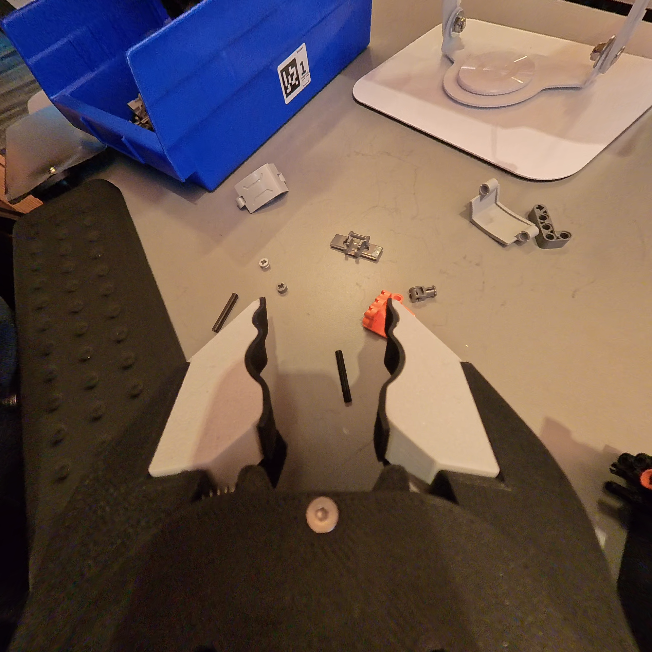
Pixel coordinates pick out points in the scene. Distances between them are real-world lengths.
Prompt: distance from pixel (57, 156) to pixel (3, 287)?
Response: That's roughly 162 mm.

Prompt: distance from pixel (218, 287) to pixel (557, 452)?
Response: That's roughly 229 mm.

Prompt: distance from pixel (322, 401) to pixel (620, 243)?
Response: That's roughly 210 mm.

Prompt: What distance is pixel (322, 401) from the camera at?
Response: Depth: 162 mm.

